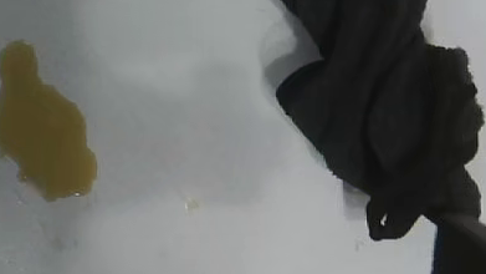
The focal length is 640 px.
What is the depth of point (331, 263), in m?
0.265
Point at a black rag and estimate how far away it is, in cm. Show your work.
Pixel: (388, 107)
Opposite edges: (279, 100), (452, 48)
Size in pixels = sqrt((452 - 279)^2 + (100 - 48)^2) = 181 px
Real size: about 6.5 cm
Distance from the camera = focal length * real size / size in pixels = 640 * 6.5 / 181 = 23.0 cm
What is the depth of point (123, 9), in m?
0.284
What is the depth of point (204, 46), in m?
0.276
